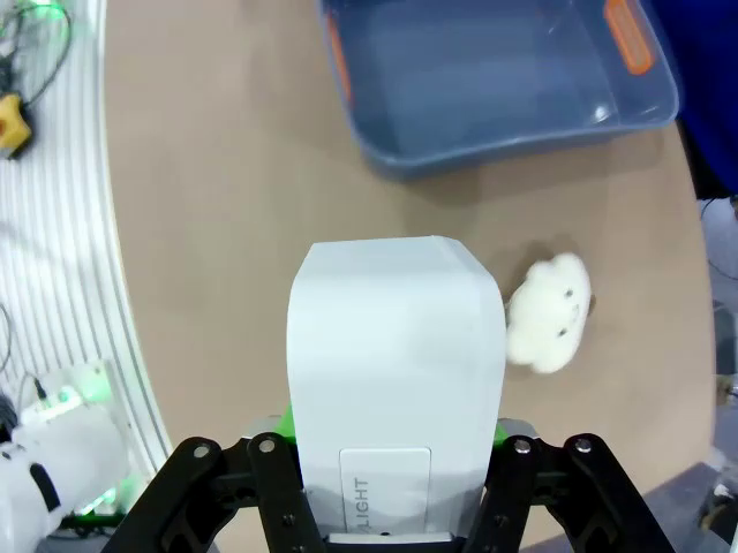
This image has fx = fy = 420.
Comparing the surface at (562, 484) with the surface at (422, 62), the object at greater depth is the surface at (422, 62).
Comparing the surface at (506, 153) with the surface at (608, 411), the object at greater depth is the surface at (608, 411).
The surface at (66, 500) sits 0.364 m from the camera.
